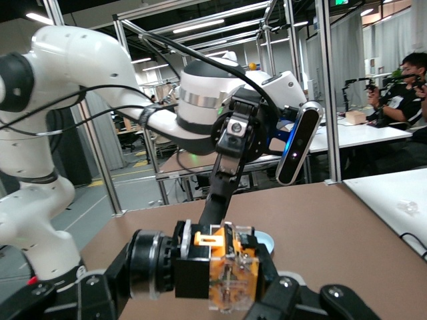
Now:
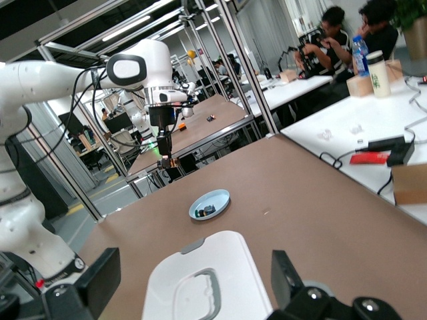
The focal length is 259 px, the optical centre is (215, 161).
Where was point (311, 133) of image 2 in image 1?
[387, 197]
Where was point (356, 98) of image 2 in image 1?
out of view
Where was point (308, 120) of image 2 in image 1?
[381, 178]
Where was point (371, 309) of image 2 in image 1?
on the gripper
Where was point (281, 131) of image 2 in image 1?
[344, 181]
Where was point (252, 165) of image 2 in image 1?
[305, 213]
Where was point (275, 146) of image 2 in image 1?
[336, 198]
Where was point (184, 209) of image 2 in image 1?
hidden
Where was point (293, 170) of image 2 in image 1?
[361, 241]
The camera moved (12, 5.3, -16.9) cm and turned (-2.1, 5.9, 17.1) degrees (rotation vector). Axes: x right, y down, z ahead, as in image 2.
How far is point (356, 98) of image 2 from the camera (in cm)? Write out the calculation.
In image 1: out of view, so can't triangulate
Depth ≈ 142.6 cm
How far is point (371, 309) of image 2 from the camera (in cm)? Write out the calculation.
In image 1: it moves with the camera, so can't triangulate
Depth ≈ 9.3 cm
